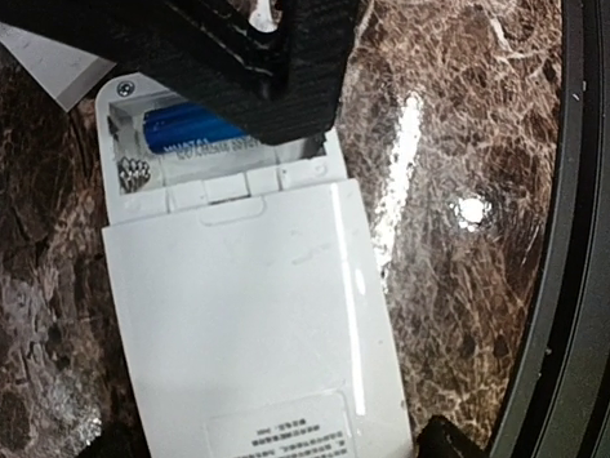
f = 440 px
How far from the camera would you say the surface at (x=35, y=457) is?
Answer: 90 mm
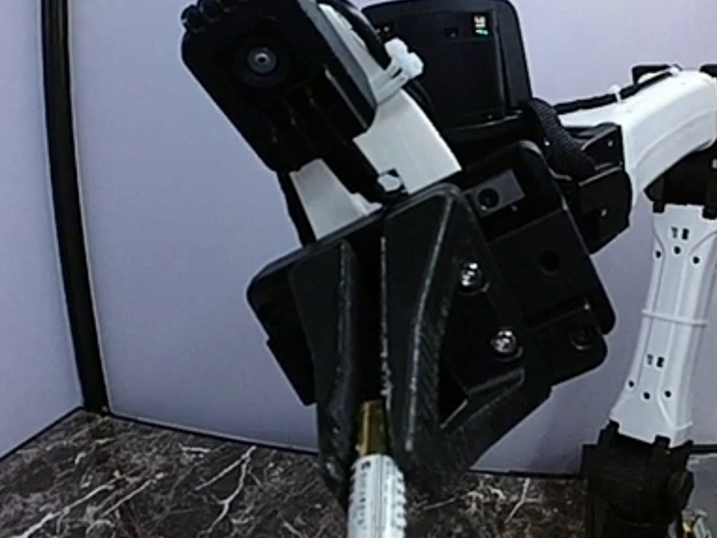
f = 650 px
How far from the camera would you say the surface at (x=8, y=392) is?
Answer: 799 mm
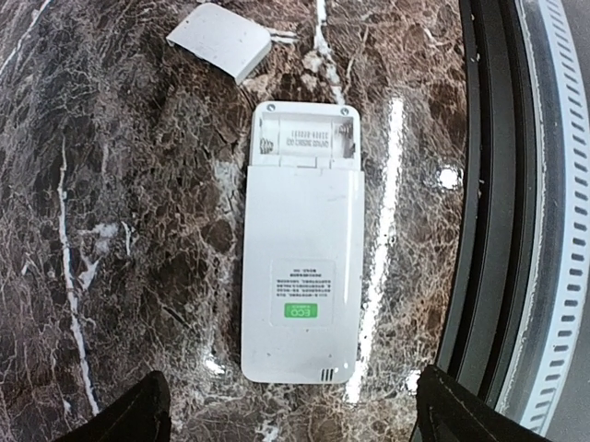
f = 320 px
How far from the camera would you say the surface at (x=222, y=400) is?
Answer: 152 mm
